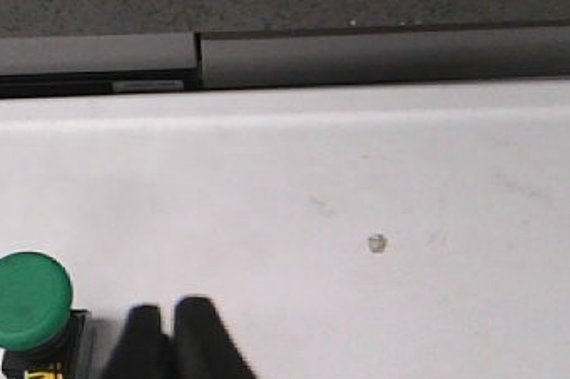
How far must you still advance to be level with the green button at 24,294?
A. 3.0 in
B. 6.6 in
B
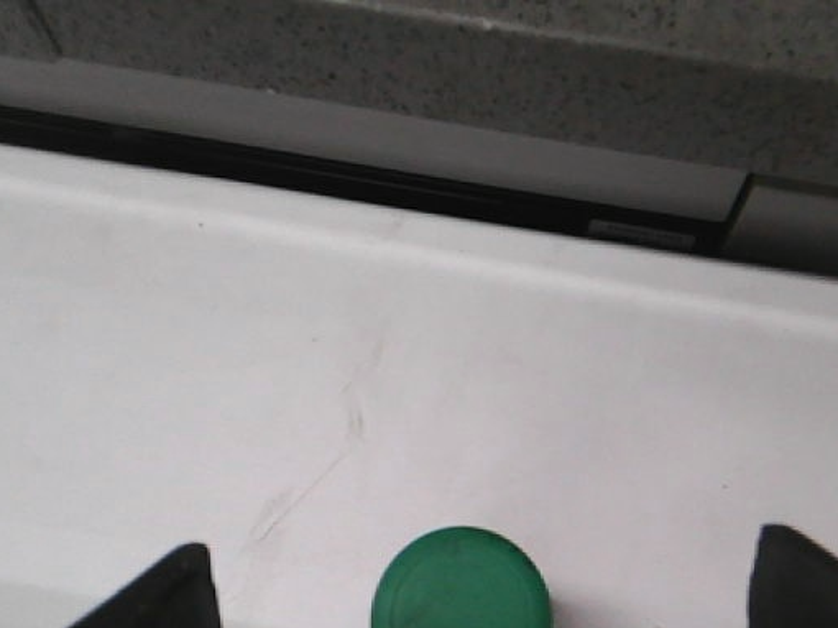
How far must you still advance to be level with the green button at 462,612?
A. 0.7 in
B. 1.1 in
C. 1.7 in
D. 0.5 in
C
